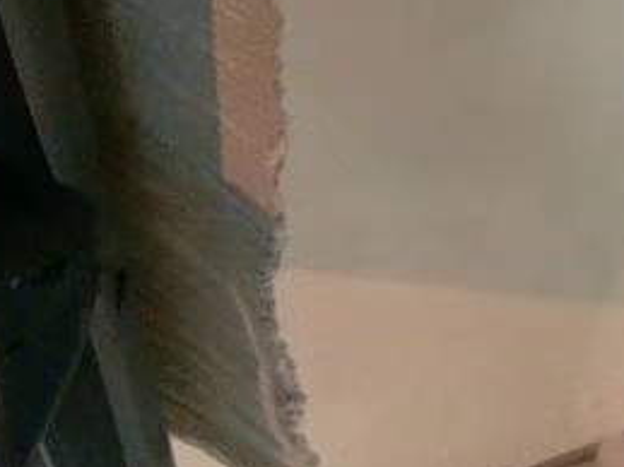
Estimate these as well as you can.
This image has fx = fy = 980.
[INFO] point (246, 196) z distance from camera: 0.09 metres
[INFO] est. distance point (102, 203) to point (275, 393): 0.03 metres
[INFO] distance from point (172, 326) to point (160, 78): 0.04 metres
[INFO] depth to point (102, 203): 0.11 metres
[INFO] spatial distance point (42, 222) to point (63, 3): 0.02 metres
